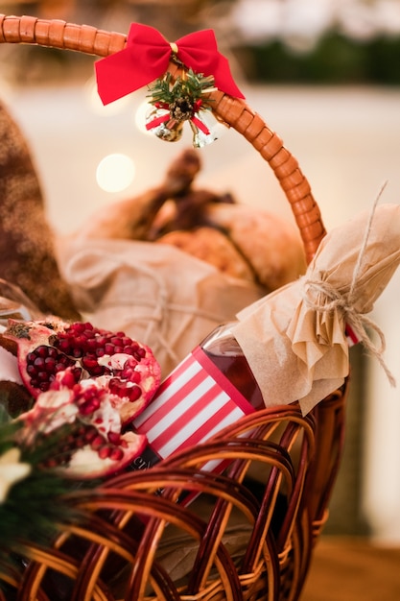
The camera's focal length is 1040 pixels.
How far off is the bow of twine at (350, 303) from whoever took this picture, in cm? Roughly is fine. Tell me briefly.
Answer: About 74 cm.
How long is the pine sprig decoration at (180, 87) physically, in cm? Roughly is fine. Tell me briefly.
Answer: around 5 cm
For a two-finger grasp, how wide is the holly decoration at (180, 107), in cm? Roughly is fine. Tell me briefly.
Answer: Around 5 cm across.
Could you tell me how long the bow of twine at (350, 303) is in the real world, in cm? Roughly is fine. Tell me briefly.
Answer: 14 cm end to end.
